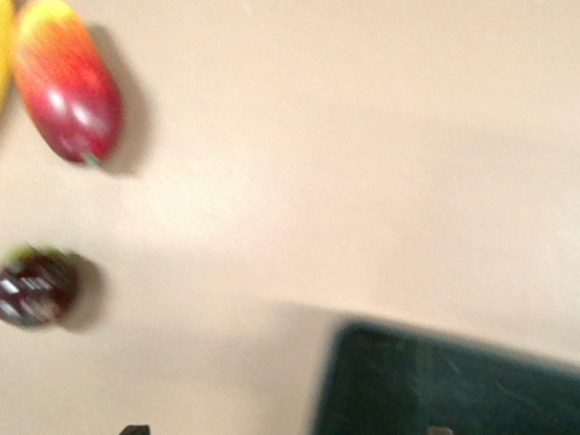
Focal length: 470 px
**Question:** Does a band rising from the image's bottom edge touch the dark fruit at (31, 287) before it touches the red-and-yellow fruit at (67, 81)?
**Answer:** yes

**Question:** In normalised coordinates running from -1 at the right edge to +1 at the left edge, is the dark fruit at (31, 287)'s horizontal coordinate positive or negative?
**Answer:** positive

